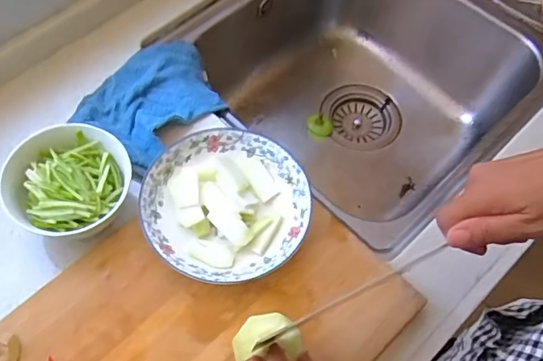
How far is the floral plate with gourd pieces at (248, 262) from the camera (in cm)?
52.3
